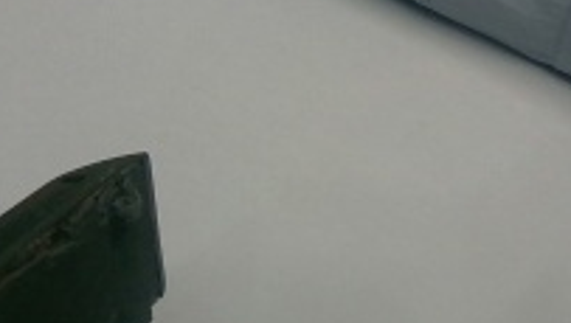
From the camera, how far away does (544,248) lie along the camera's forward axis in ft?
0.57

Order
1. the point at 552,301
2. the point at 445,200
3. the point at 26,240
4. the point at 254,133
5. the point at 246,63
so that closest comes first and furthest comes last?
the point at 26,240 < the point at 552,301 < the point at 445,200 < the point at 254,133 < the point at 246,63

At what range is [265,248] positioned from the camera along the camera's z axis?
174 millimetres

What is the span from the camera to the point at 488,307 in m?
0.16

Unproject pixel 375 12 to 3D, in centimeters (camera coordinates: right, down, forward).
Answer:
(3.9, -6.4, 25.8)

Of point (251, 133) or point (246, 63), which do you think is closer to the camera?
point (251, 133)

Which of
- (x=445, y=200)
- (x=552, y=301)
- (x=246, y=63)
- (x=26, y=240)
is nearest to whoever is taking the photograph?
(x=26, y=240)

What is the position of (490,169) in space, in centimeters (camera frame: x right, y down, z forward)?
(6.8, 0.3, 19.6)

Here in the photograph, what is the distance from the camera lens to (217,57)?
9.22 inches

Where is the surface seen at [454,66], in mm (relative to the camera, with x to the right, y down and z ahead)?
(67, -38, 234)

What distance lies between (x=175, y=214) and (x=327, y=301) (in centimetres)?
5.1

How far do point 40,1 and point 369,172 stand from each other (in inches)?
5.85

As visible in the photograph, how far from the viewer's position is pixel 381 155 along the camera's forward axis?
0.20m

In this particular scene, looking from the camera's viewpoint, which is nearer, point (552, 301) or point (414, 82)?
point (552, 301)

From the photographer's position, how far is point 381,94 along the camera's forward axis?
22.1cm

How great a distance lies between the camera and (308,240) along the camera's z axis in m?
0.18

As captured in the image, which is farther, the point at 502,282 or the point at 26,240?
the point at 502,282

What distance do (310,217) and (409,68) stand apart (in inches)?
3.27

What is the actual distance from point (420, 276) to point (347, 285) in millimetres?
21

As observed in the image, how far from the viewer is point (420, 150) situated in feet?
0.66

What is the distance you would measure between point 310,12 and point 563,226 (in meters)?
0.14

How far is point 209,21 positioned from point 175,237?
4.16 inches

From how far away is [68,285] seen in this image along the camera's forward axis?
0.242 feet
